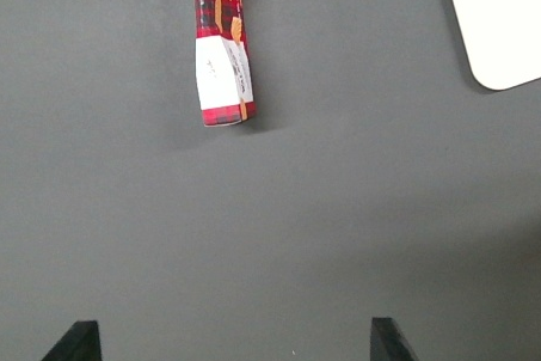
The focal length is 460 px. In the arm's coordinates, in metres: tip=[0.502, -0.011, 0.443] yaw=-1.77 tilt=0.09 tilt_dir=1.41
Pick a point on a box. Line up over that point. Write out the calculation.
Box: pixel (216, 18)
Where the gripper would land: (284, 156)
Gap right in the picture: about -0.068 m
Gap up in the picture: about 0.159 m
Picture right, in the arm's axes = (cos(yaw), sin(yaw)) = (cos(-1.77), sin(-1.77)) = (-0.198, -0.980)
Picture up, in the arm's axes = (-sin(yaw), cos(yaw)) = (0.980, -0.198)
Move = gap right * picture right + gap up * picture up = -0.068 * (-0.198, -0.980) + 0.159 * (0.980, -0.198) = (0.169, 0.035) m
Target = tip + move = (0.502, -0.011) + (0.169, 0.035) = (0.671, 0.024) m
Distance to move = sqrt(0.169^2 + 0.035^2) = 0.173 m
Lined up already (within 0.02 m)? 0.173 >= 0.02, so no
